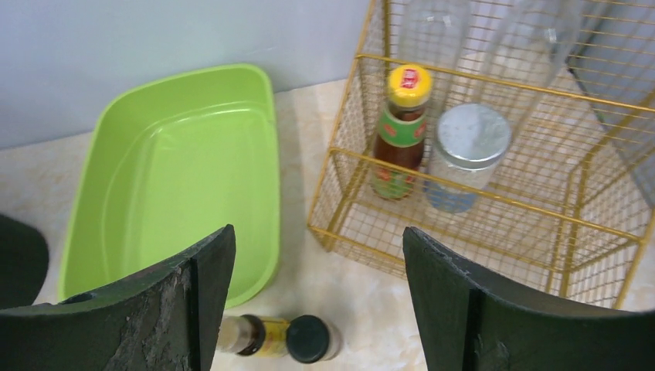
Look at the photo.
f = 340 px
Tell me how far into the scene the surface at (x=144, y=109) sits, measured from the camera. Report lengths in inches. Tell me briefly.

I'd say 21.2 in.

Is the camera more than 8 in away from the surface at (x=205, y=349)? Return a boolean.

False

Estimate how far from the lens the surface at (x=9, y=117) is. Report lengths in inches. Tell me briefly.

22.2 in or so.

Between the surface at (x=71, y=67) and the surface at (x=524, y=323), which is nearer the lens? Tell me briefly.

It looks like the surface at (x=524, y=323) is nearer.

Estimate depth: the surface at (x=282, y=86). Report lengths in inches. Tell me briefly.

The camera is 22.1 in from the surface at (x=282, y=86).

distance from camera to the surface at (x=130, y=97) (inches)? Tell me briefly.

The surface at (x=130, y=97) sits about 20.4 in away.

